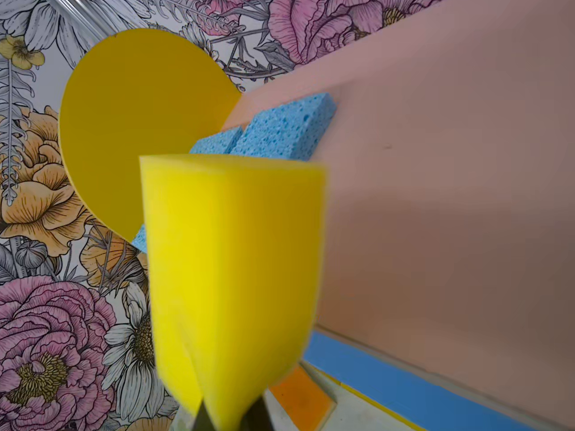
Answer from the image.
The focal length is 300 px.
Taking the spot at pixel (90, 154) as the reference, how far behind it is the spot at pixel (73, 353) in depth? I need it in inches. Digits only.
12.5
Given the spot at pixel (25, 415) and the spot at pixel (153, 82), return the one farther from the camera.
spot at pixel (25, 415)
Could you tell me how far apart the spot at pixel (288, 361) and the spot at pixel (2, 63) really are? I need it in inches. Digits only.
27.5
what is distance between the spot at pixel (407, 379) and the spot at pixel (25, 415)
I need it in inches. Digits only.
28.7
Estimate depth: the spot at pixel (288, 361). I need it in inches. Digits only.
3.1
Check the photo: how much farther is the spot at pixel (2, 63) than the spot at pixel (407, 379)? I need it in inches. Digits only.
13.9
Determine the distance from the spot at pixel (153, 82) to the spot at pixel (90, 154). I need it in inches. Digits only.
3.5
